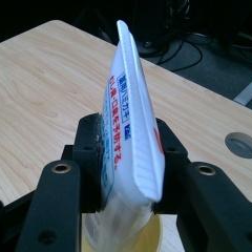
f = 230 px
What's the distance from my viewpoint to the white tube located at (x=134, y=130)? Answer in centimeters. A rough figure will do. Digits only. 7
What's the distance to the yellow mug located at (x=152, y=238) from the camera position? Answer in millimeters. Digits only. 181
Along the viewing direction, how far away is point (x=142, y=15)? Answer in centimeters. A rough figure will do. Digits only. 147
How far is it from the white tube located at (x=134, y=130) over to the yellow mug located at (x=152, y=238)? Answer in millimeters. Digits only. 141
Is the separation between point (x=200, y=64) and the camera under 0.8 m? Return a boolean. False
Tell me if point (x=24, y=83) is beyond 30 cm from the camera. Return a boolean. True
